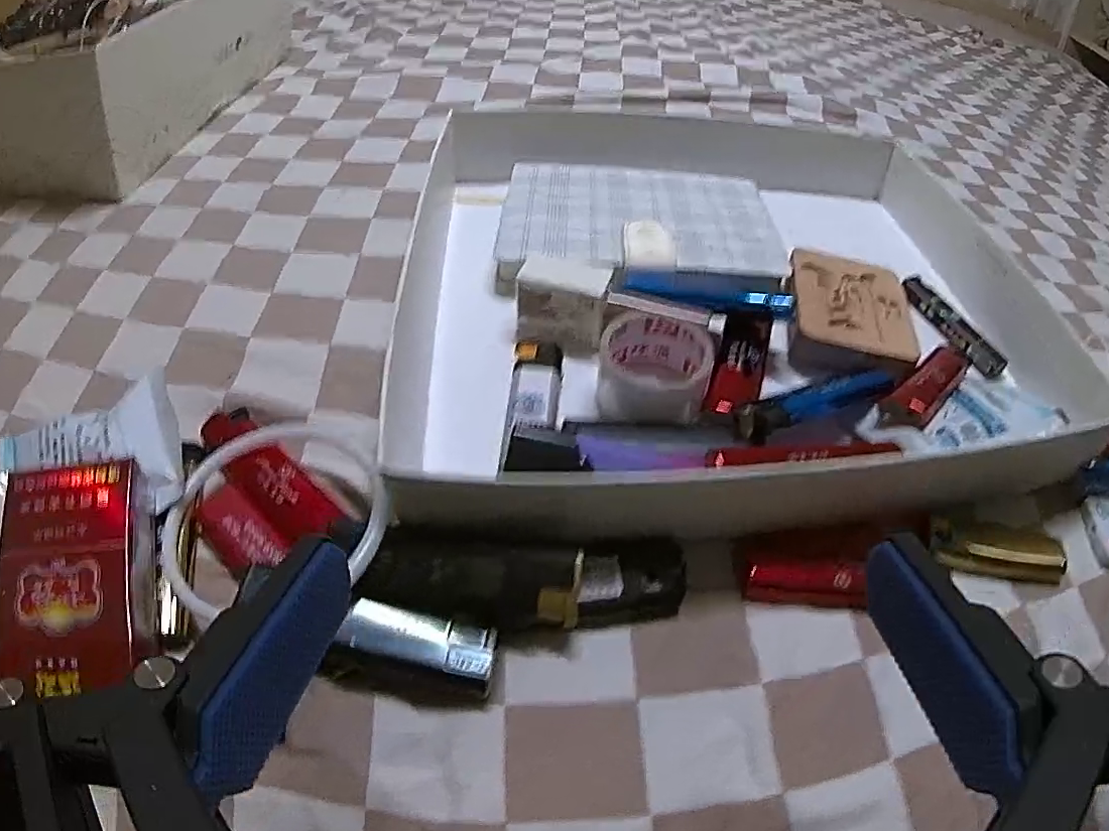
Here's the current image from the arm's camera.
**Question:** Which is it in the photo: is the white storage box seen at (840, 192) up or down from the small red carton seen at (90, 561)?
1) up
2) down
**Answer:** 1)

**Question:** i need to know: does the small red carton seen at (90, 561) go farther from the camera or closer to the camera when it's moved to the white storage box seen at (840, 192)?
1) closer
2) farther
**Answer:** 2)

**Question:** Is the tape roll seen at (655, 366) too wide to fit in a gripper that opens to 0.09 meters?
1) Yes
2) No
**Answer:** 2)

**Question:** In the picture, is the tape roll seen at (655, 366) further left or further right than the white storage box seen at (840, 192)?
1) left
2) right
**Answer:** 1)

